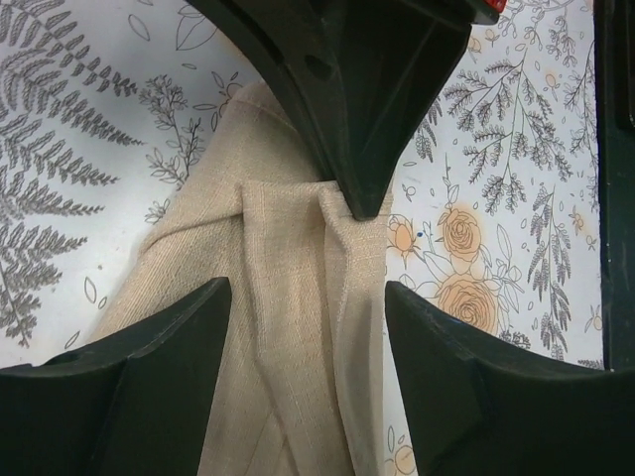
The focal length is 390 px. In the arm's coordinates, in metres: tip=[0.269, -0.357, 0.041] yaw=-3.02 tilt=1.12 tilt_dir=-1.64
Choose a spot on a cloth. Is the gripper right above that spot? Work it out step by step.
Cloth: pixel (296, 407)
Spot straight below the gripper: (300, 289)
Error right in the image ~ 0.000 m
Error up in the image ~ -0.044 m
Image right, in the arm's axes = (cos(yaw), sin(yaw)) = (cos(-3.02), sin(-3.02)) = (-0.993, -0.121)
Image up, in the arm's axes = (-sin(yaw), cos(yaw)) = (0.121, -0.993)
Move = error right * image right + error up * image up = 0.000 * (-0.993, -0.121) + (-0.044) * (0.121, -0.993) = (-0.005, 0.044) m
Target = tip + move = (0.269, -0.357) + (-0.005, 0.044) = (0.264, -0.313) m
Length of the move = sqrt((-0.005)**2 + 0.044**2) = 0.044 m
Lined up (within 0.02 m)? 0.044 >= 0.02, so no
